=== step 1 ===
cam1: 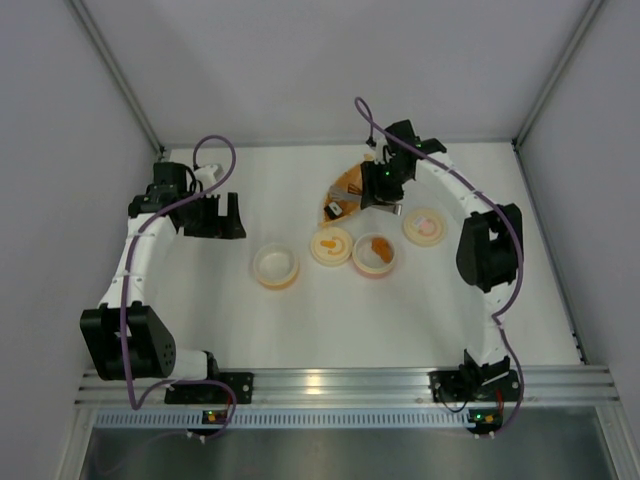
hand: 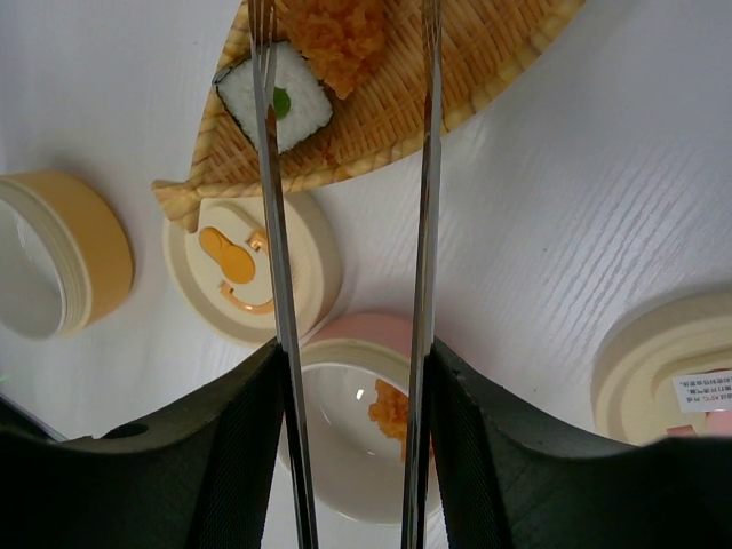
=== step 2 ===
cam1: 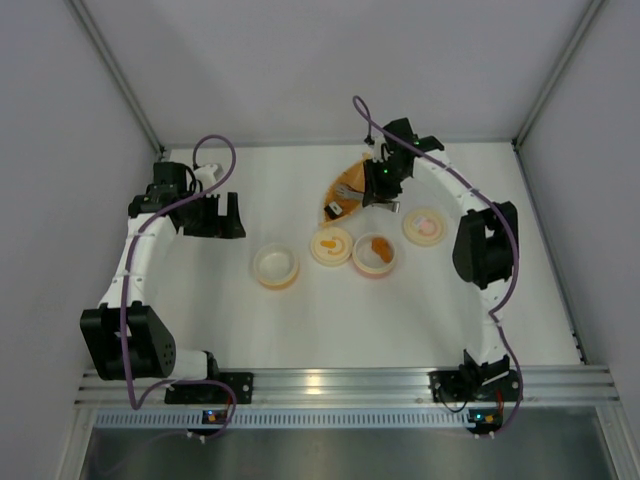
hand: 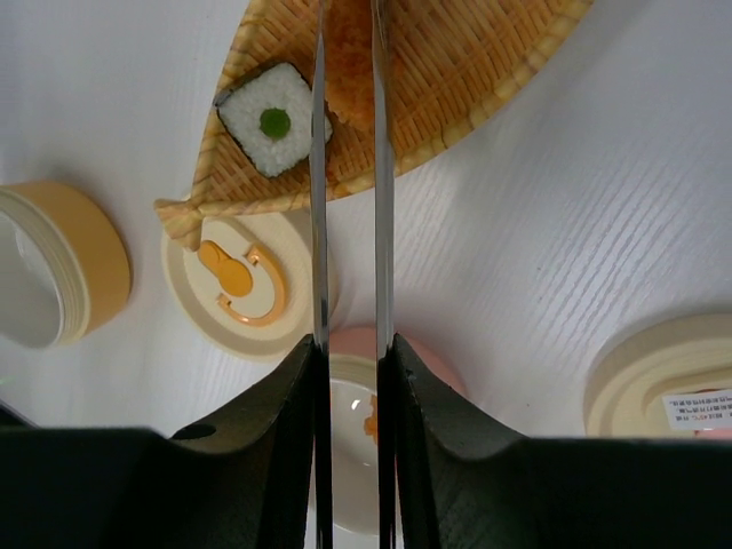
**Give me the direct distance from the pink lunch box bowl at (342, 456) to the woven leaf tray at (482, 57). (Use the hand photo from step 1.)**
A string stretched from the pink lunch box bowl at (342, 456) to the woven leaf tray at (482, 57) would measure 236 millimetres.

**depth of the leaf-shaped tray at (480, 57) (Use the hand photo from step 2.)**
The distance from the camera to the leaf-shaped tray at (480, 57) is 182 millimetres.

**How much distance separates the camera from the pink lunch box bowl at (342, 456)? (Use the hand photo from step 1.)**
Judging by eye, the pink lunch box bowl at (342, 456) is 284 millimetres from the camera.

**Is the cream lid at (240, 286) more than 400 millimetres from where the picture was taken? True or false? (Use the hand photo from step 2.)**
false

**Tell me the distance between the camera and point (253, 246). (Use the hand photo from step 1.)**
The estimated depth of point (253, 246) from the camera is 259 millimetres.

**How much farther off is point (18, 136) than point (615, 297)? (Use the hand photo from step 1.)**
Along the optical axis, point (18, 136) lies beyond point (615, 297) by 106 millimetres.

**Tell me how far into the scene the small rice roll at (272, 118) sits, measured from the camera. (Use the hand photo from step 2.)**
The small rice roll at (272, 118) is at a depth of 196 millimetres.

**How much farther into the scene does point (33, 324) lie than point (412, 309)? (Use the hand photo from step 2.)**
Compared with point (412, 309), point (33, 324) is farther from the lens by 78 millimetres.

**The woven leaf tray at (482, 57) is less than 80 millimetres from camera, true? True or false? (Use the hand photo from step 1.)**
false

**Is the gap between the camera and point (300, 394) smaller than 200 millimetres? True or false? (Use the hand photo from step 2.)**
true

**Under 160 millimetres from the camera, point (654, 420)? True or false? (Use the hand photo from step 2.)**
false

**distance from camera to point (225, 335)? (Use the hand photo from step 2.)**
Measured from the camera, point (225, 335) is 297 millimetres away.

